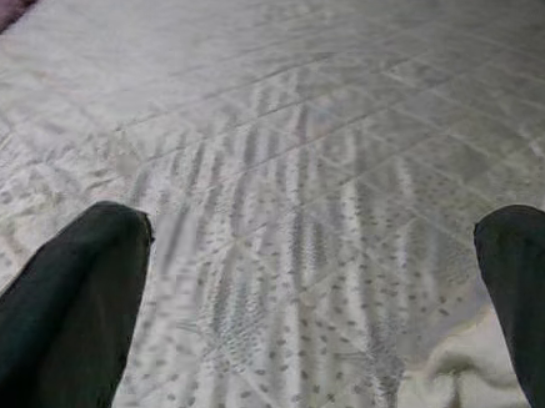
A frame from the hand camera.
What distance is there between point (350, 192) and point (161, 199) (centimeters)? 22.9 cm.
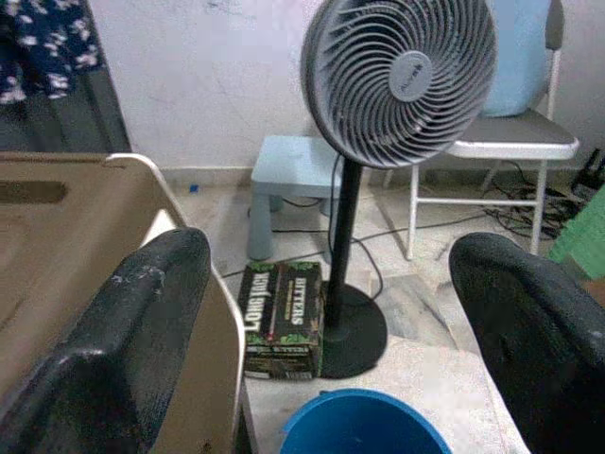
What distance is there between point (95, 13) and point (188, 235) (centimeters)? 129.1 cm.
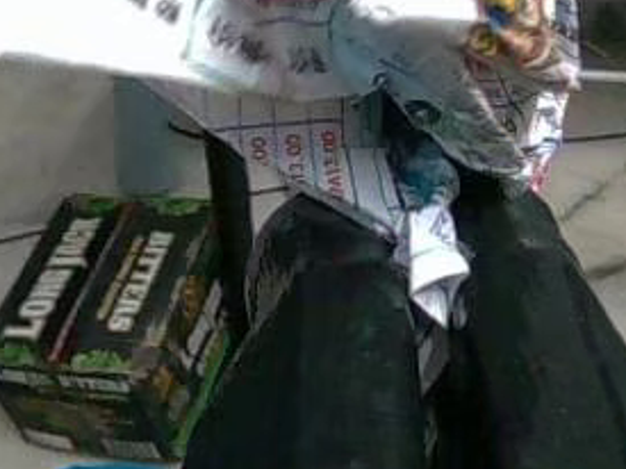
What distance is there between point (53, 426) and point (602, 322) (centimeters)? 93.2 cm.
